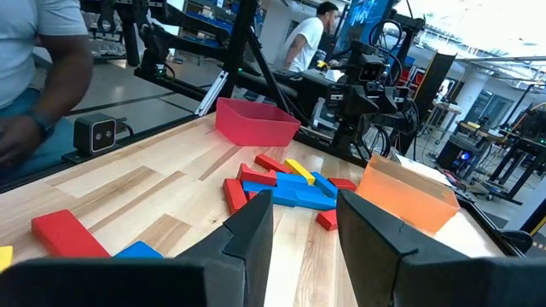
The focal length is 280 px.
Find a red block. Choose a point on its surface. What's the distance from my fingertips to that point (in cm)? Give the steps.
Where the fingertips would meet: pixel (305, 202), depth ~ 10.9 cm
Red block: pixel (264, 161), depth ~ 53.9 cm
Forward = object depth - fingertip depth = 53.9 - 10.9 = 43.0 cm
Right of the fingertips ~ -3.7 cm
Down from the fingertips ~ -0.6 cm
Distance = sqrt(forward**2 + right**2 + down**2) = sqrt(43.0**2 + (-3.7)**2 + (-0.6)**2) = 43.2 cm
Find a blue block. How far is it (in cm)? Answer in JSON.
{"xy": [139, 251], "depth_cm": 24.7}
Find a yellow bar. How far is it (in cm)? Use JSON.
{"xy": [299, 170], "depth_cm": 55.6}
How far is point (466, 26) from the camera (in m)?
3.871
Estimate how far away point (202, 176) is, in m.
0.443
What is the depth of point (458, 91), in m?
4.153
